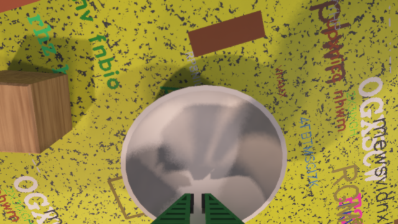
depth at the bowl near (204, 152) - 6.6 in
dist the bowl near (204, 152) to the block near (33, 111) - 4.3 in
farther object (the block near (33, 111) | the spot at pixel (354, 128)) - the spot at pixel (354, 128)
